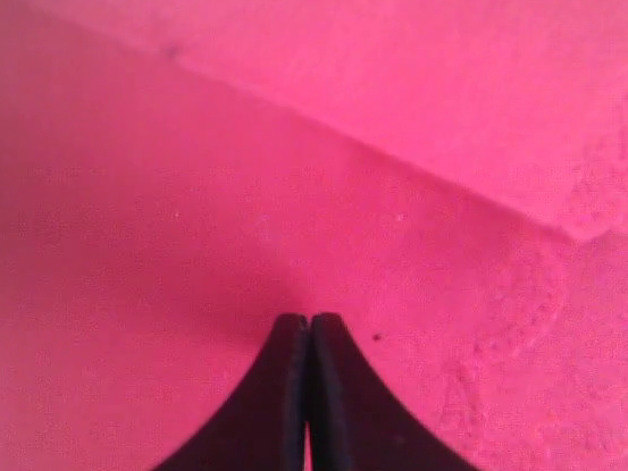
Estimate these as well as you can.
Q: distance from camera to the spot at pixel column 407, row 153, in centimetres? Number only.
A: 11.1
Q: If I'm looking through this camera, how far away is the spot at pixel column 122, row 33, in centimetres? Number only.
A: 11.8
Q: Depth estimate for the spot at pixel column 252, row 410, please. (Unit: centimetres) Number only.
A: 8.1
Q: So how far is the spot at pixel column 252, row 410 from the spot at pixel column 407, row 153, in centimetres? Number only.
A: 5.8
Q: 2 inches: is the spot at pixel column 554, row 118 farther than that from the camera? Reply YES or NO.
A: YES
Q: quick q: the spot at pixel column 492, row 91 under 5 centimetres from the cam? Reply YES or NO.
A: NO
